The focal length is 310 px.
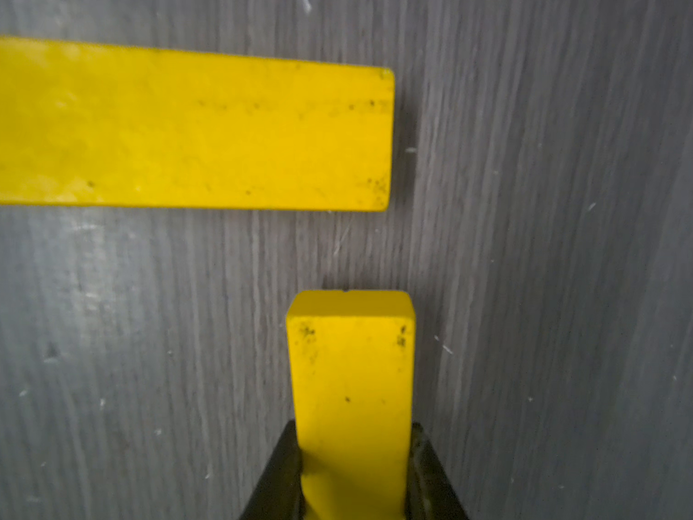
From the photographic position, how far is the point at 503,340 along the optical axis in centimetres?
9.9

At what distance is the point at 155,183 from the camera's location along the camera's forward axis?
0.068 m

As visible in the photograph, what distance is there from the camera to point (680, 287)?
100mm

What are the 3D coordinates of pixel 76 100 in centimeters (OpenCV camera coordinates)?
(-5.3, -2.9, 6.5)

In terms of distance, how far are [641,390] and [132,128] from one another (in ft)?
0.577

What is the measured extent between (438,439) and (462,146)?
0.091m

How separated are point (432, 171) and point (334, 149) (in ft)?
0.106

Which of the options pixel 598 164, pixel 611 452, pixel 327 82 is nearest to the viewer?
pixel 327 82

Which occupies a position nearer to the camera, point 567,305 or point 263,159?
point 263,159

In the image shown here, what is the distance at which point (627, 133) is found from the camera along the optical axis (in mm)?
88

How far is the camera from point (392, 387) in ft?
0.236

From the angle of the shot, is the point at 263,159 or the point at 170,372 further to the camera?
the point at 170,372

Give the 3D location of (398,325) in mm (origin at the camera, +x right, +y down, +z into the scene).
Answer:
(12, 14, 68)

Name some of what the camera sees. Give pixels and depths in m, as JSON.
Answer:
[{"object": "yellow bar", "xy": [350, 365], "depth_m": 0.071}]

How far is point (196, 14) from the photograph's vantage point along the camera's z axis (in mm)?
76

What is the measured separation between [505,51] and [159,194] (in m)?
0.093

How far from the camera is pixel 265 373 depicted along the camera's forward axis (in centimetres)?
9.4

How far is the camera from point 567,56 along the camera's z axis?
3.24 inches
